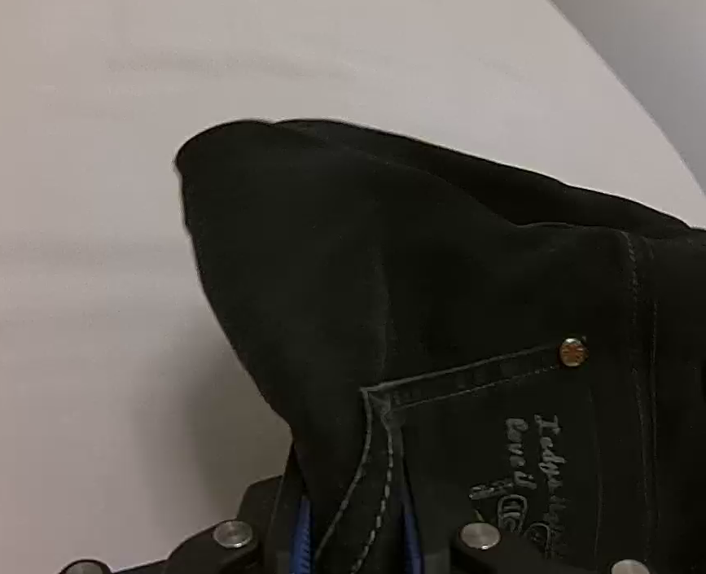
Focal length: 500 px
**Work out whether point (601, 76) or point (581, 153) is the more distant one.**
point (601, 76)

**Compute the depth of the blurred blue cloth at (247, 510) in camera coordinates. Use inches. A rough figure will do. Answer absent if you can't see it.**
absent

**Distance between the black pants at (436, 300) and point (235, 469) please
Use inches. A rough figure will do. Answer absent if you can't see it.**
4

